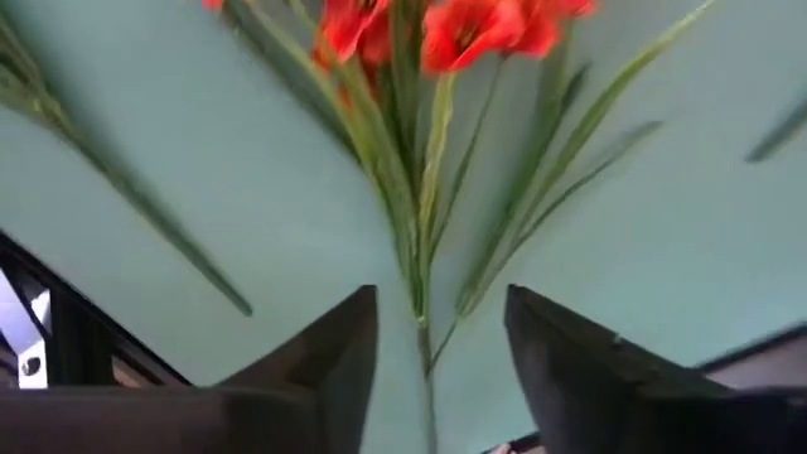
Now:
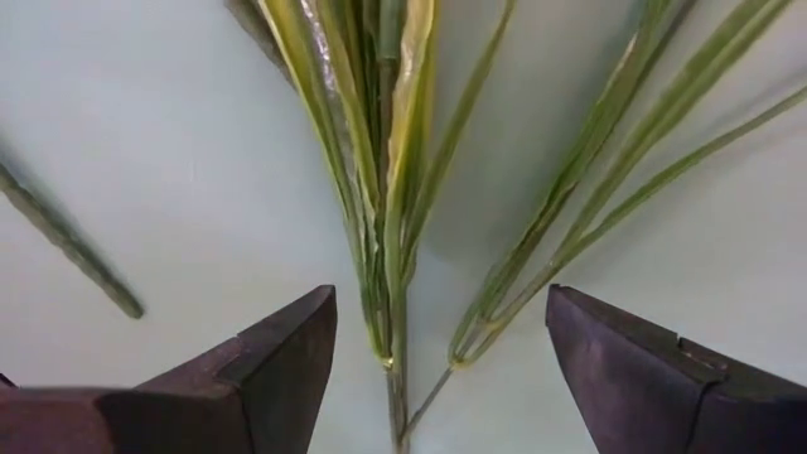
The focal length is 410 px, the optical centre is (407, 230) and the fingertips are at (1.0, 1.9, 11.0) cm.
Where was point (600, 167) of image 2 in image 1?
[526, 201]
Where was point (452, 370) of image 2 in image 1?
[457, 321]
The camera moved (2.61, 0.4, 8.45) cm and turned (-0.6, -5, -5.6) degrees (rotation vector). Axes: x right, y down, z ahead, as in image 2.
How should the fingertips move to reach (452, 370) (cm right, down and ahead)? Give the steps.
In image 1: (457, 321)
Lens distortion: small
Without the rotation = (457, 321) rotated by (0.6, 5, 5.6) degrees = (484, 324)
Shift in y = 324 − 370 = -46 px
Pixels from centre = 324 − 230 = 94 px
Depth = (focal length × move down − pixels from centre × move ahead) ÷ shift = (410 × 0.4 − 94 × 8.45) ÷ (-46) = (164 − 794.3) ÷ (-46) = -630.3 ÷ (-46) = 13.7 cm
Right of the camera = (x − centre x) × depth ÷ focal length = (452 − 407) × 13.7 ÷ 410 = 1.5 cm
Down from the camera = (y − centre y) × depth ÷ focal length = (370 − 230) × 13.7 ÷ 410 = 4.7 cm
Offset = (right, down, depth) − fingertips = (1.5, 4.7, 13.7) − (1.0, 1.9, 11.0) = (0.5, 2.8, 2.7) cm
If I closed now, would that point be between the fingertips? no
